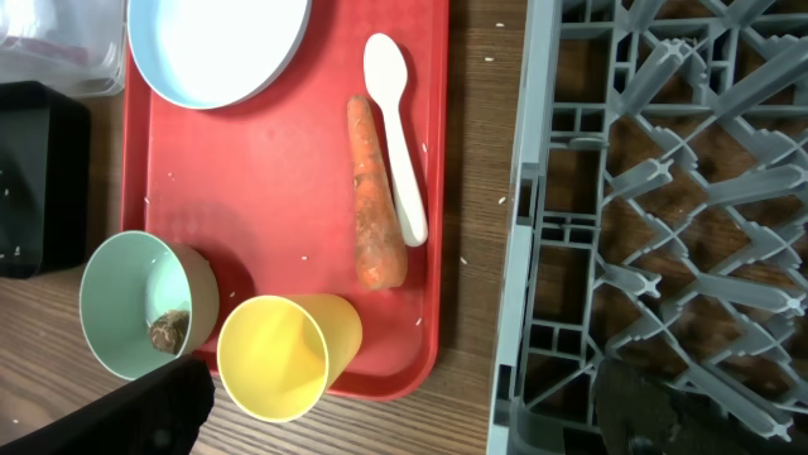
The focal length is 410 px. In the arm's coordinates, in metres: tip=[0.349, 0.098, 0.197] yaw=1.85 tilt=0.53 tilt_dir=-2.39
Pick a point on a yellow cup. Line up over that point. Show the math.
Yellow cup: at (280, 358)
Spot straight below the gripper: (475, 286)
Error right in the image ≈ -0.135 m
Error up in the image ≈ -0.053 m
Image right, in the arm's axes = (cos(yaw), sin(yaw)) = (cos(1.85), sin(1.85)) = (-0.276, 0.961)
Image up, in the arm's axes = (-sin(yaw), cos(yaw)) = (-0.961, -0.276)
Move = error right × image right + error up × image up = -0.135 × (-0.276, 0.961) + (-0.053) × (-0.961, -0.276) = (0.088, -0.115) m
Goal = tip + move = (0.349, 0.098) + (0.088, -0.115) = (0.437, -0.017) m
Distance to move = √(0.088² + (-0.115)²) = 0.145 m
Lined up already (within 0.02 m)? 0.145 ≥ 0.02, so no
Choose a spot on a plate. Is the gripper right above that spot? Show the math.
Plate: at (216, 44)
Spot straight below the gripper: (475, 286)
Error right in the image ≈ -0.224 m
Error up in the image ≈ 0.203 m
Image right, in the arm's axes = (cos(yaw), sin(yaw)) = (cos(1.85), sin(1.85)) = (-0.276, 0.961)
Image up, in the arm's axes = (-sin(yaw), cos(yaw)) = (-0.961, -0.276)
Move = error right × image right + error up × image up = -0.224 × (-0.276, 0.961) + 0.203 × (-0.961, -0.276) = (-0.133, -0.271) m
Goal = tip + move = (0.349, 0.098) + (-0.133, -0.271) = (0.216, -0.173) m
Distance to move = √((-0.133)² + (-0.271)²) = 0.302 m
Lined up (within 0.02 m)? 0.302 ≥ 0.02, so no
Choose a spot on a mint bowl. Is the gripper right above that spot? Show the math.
Mint bowl: at (133, 303)
Spot straight below the gripper: (475, 286)
Error right in the image ≈ -0.306 m
Error up in the image ≈ -0.027 m
Image right, in the arm's axes = (cos(yaw), sin(yaw)) = (cos(1.85), sin(1.85)) = (-0.276, 0.961)
Image up, in the arm's axes = (-sin(yaw), cos(yaw)) = (-0.961, -0.276)
Move = error right × image right + error up × image up = -0.306 × (-0.276, 0.961) + (-0.027) × (-0.961, -0.276) = (0.110, -0.287) m
Goal = tip + move = (0.349, 0.098) + (0.110, -0.287) = (0.459, -0.189) m
Distance to move = √(0.110² + (-0.287)²) = 0.307 m
Lined up (within 0.02 m)? 0.307 ≥ 0.02, so no
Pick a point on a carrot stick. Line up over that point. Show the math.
Carrot stick: at (376, 204)
Spot straight below the gripper: (475, 286)
Error right in the image ≈ -0.065 m
Error up in the image ≈ 0.057 m
Image right, in the arm's axes = (cos(yaw), sin(yaw)) = (cos(1.85), sin(1.85)) = (-0.276, 0.961)
Image up, in the arm's axes = (-sin(yaw), cos(yaw)) = (-0.961, -0.276)
Move = error right × image right + error up × image up = -0.065 × (-0.276, 0.961) + 0.057 × (-0.961, -0.276) = (-0.037, -0.078) m
Goal = tip + move = (0.349, 0.098) + (-0.037, -0.078) = (0.312, 0.020) m
Distance to move = √((-0.037)² + (-0.078)²) = 0.086 m
Lined up already (within 0.02 m)? 0.086 ≥ 0.02, so no
